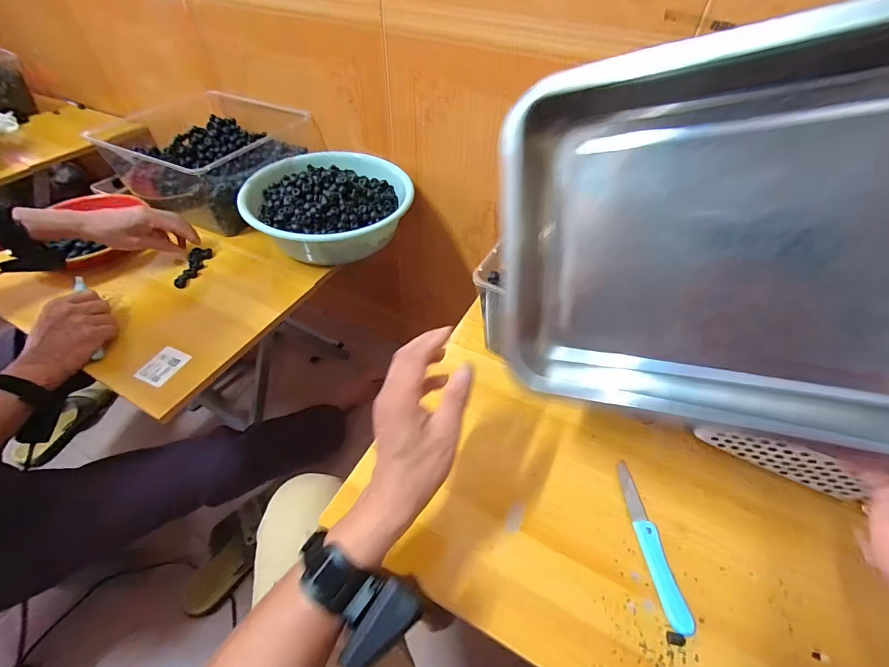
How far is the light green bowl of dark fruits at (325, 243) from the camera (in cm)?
74.6
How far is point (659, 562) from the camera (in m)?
0.407
